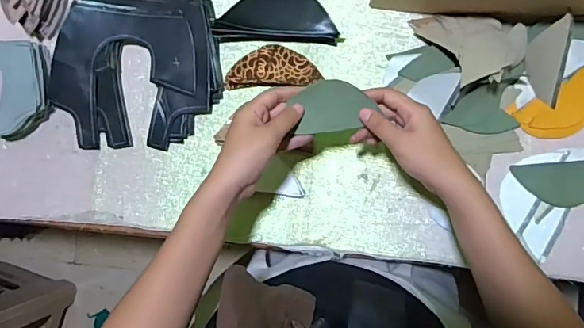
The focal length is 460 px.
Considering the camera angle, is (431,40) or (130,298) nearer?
(130,298)

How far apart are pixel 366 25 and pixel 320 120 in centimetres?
17.2

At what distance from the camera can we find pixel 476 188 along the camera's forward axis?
41.6cm

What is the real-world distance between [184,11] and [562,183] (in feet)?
1.58

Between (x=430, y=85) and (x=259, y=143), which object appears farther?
(x=430, y=85)

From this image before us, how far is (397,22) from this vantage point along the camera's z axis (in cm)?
55.8

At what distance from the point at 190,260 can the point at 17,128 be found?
31.7cm

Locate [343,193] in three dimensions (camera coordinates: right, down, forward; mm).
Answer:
(62, 36, 558)

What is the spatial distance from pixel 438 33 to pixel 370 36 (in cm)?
7.9

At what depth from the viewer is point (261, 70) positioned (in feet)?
1.82

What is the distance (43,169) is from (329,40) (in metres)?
0.40

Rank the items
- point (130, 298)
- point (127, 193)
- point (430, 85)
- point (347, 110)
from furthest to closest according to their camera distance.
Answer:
point (127, 193), point (430, 85), point (347, 110), point (130, 298)

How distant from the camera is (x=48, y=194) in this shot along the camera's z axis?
1.903ft

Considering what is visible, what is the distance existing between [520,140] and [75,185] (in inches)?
21.46

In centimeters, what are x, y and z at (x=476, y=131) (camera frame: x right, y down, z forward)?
(21.2, -3.7, 53.5)

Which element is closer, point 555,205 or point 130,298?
point 130,298

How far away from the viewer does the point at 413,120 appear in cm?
43.1

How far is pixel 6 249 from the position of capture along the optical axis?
4.196 feet

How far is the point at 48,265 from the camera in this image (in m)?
1.30

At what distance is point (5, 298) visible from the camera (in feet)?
3.51

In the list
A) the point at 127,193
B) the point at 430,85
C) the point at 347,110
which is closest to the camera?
the point at 347,110

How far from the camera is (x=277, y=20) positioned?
0.55m

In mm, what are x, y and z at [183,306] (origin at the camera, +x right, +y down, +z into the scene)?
(-97, 127, 407)
